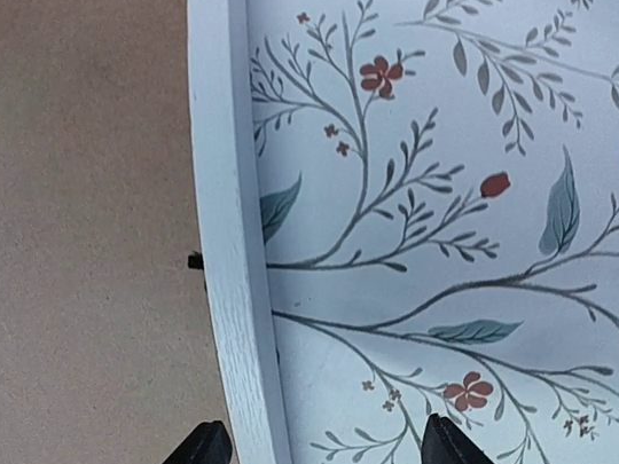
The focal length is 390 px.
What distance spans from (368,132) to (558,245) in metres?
0.069

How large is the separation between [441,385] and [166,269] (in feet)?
0.345

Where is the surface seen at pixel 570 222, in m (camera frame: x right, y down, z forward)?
(0.080, -0.003, 0.102)

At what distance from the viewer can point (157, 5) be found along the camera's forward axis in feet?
0.410

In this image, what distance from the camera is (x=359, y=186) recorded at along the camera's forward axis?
0.385 ft

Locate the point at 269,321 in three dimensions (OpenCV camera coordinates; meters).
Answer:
(-0.013, 0.030, 0.129)

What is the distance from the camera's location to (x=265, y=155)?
124mm

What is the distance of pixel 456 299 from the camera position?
0.373 ft

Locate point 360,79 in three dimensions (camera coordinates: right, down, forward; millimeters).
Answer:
(15, -47, 113)

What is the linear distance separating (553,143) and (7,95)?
0.798ft

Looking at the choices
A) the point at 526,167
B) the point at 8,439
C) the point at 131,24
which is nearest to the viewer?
the point at 526,167

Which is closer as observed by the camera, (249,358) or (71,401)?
(249,358)

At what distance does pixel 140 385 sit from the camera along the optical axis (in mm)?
150

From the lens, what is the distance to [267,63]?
0.393 ft

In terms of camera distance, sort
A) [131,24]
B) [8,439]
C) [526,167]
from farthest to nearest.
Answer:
1. [8,439]
2. [131,24]
3. [526,167]

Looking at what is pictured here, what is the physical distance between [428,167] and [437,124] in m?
0.013

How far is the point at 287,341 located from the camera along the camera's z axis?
130 millimetres

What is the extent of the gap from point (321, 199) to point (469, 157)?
4.7 cm

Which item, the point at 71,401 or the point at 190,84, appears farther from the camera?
the point at 71,401

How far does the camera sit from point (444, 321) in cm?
11.5

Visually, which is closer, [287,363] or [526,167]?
[526,167]

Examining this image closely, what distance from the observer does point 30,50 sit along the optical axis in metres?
0.147

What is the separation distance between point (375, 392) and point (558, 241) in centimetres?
7.8
